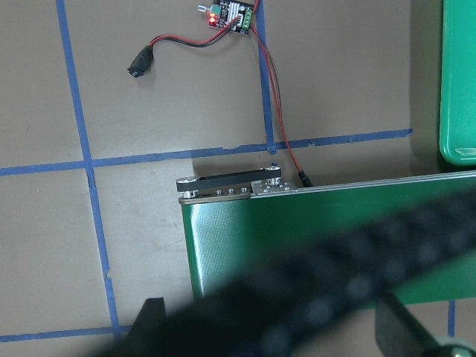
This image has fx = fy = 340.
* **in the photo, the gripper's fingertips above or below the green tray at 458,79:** below
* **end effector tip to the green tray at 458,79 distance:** 42.1 cm
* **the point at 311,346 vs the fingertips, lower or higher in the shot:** lower
